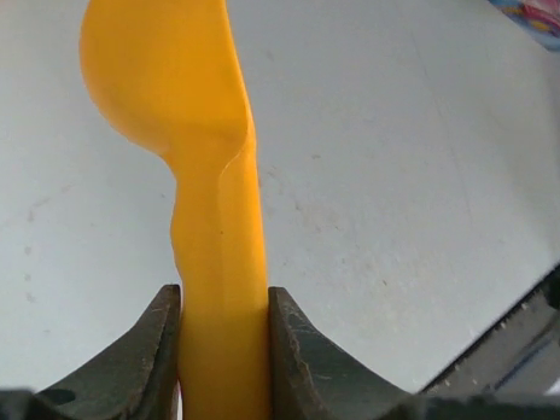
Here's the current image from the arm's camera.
**Question:** Which lies at a shorter distance from the camera: pixel [197, 406] or pixel [42, 138]?
**Answer:** pixel [197, 406]

**Question:** What's the distance from my viewpoint to pixel [22, 303] (centimetres)? Digits only.
**Answer:** 28.1

**Question:** Kindly provide the distance between pixel [42, 50] and pixel [309, 222]. Use centimetres. Digits only.
**Answer:** 20.6

**Question:** Which is the more distant of pixel [309, 222] and pixel [534, 122]?
**Answer:** pixel [534, 122]

**Question:** Pixel [513, 105] and pixel [42, 50]: which is further from the camera?
**Answer:** pixel [513, 105]

